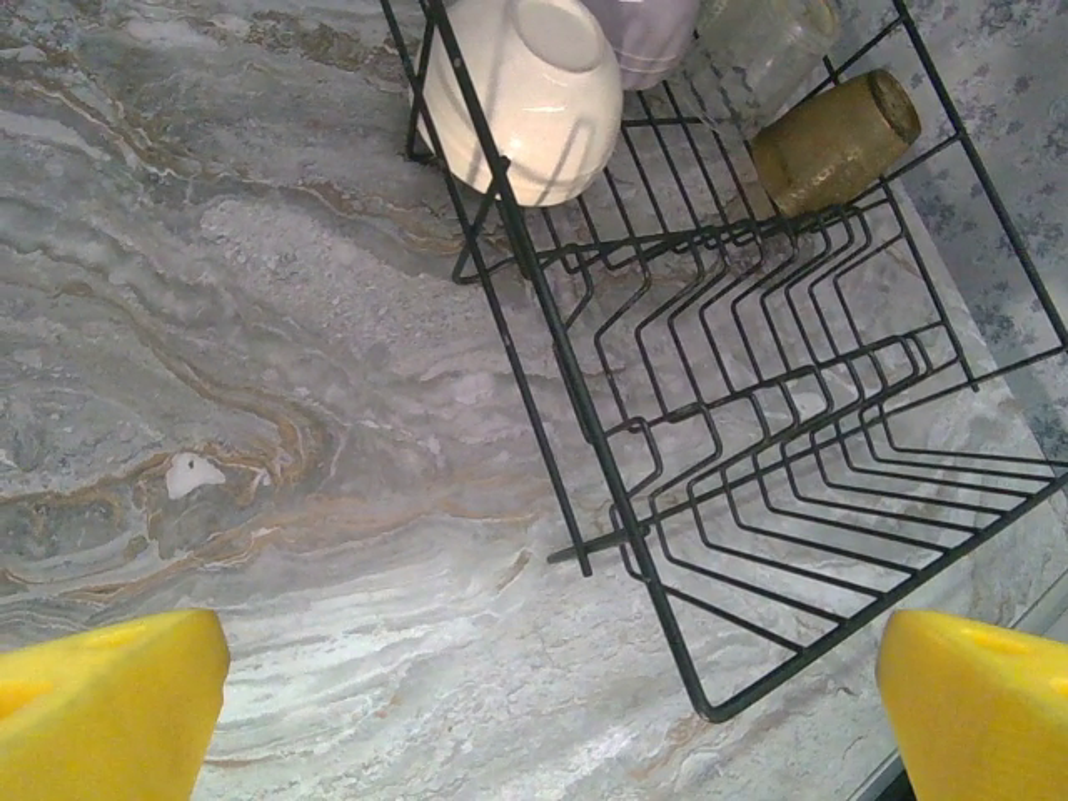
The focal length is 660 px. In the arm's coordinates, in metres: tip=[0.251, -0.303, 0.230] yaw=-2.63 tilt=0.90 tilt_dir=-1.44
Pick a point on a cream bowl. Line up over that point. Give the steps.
Cream bowl: pixel (539, 59)
Going straight down, the gripper lands at: (333, 649)
Error right in the image ≈ 0.047 m
Error up in the image ≈ 0.250 m
Image right, in the arm's axes = (cos(yaw), sin(yaw)) = (cos(-2.63), sin(-2.63)) = (-0.872, -0.490)
Image up, in the arm's axes = (-sin(yaw), cos(yaw)) = (0.490, -0.872)
Move = error right × image right + error up × image up = 0.047 × (-0.872, -0.490) + 0.250 × (0.490, -0.872) = (0.082, -0.241) m
Target = tip + move = (0.251, -0.303) + (0.082, -0.241) = (0.333, -0.544) m
Distance to move = √(0.082² + (-0.241)²) = 0.255 m
Lined up to begin with (within 0.02 m)? 0.255 ≥ 0.02, so no
